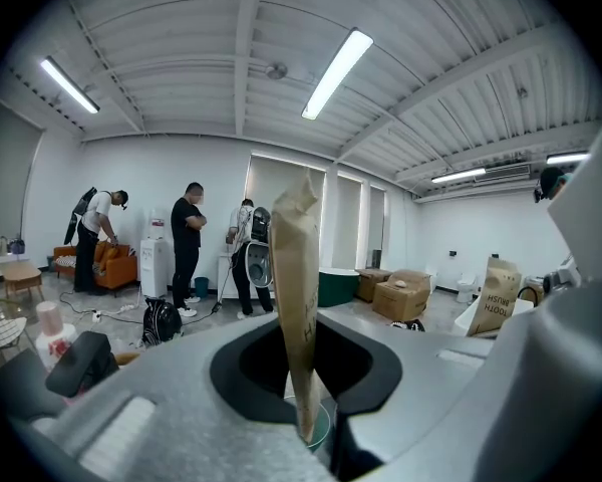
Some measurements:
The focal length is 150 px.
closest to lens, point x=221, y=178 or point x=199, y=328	Point x=199, y=328.
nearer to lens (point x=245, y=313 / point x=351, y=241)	Point x=245, y=313.
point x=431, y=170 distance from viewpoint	2.46m.
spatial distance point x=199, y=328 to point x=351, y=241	3.22m.
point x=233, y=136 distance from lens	2.19m.
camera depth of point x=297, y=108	1.79m.
